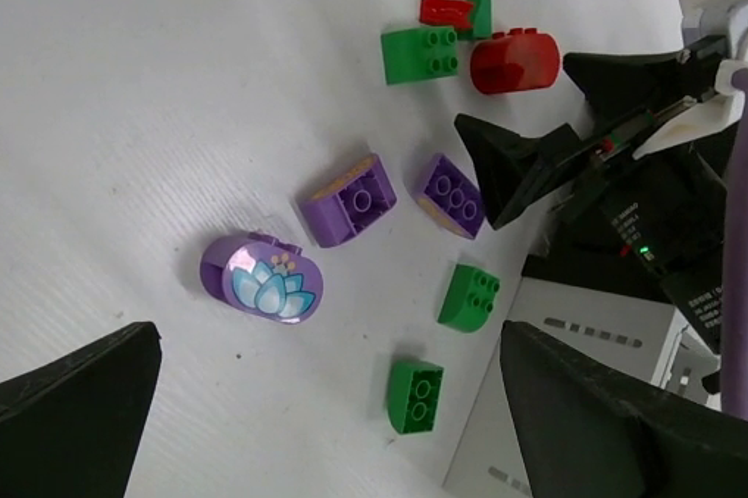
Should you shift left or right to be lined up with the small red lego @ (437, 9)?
right
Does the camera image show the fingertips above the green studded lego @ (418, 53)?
no
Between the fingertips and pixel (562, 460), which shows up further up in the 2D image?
the fingertips
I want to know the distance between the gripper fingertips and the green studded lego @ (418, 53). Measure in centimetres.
about 26.5cm
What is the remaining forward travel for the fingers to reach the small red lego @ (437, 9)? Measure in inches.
about 11.3in
